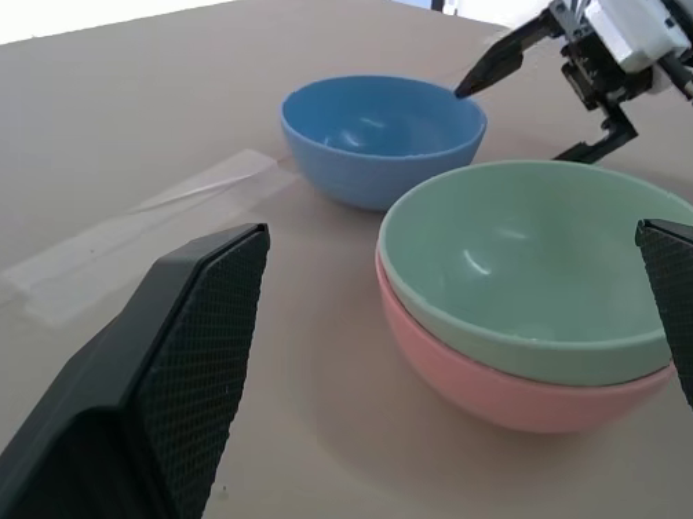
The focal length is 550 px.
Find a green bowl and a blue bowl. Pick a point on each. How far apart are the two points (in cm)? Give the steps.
Green bowl: pixel (510, 258), depth ≈ 29.1 cm
Blue bowl: pixel (367, 135), depth ≈ 42.0 cm
Offset in the image plane ≈ 11.7 cm
Depth offset = 42.0 - 29.1 = 12.9 cm
Straight-line distance = sqrt(offset in the image plane^2 + depth offset^2) = sqrt(11.7^2 + 12.9^2) = 17.4 cm
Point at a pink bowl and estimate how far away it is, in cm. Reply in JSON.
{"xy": [510, 402], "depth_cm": 18.9}
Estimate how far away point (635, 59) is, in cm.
31.7
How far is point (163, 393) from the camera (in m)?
0.062
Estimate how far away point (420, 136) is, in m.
0.410
